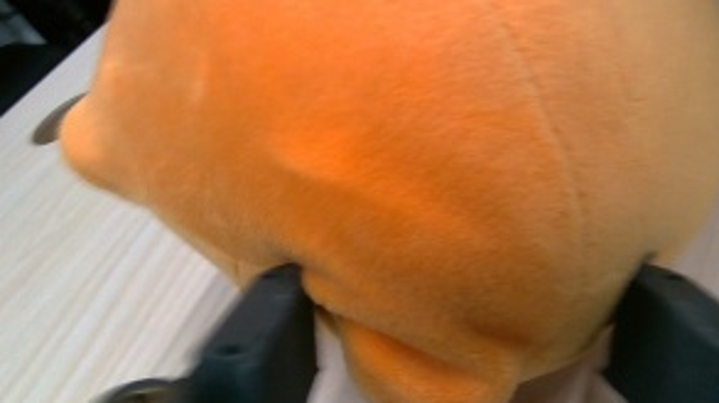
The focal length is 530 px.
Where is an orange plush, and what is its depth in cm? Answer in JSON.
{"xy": [450, 138], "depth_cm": 6.9}
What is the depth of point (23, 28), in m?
1.398
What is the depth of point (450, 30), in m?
0.066
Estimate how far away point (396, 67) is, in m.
0.070
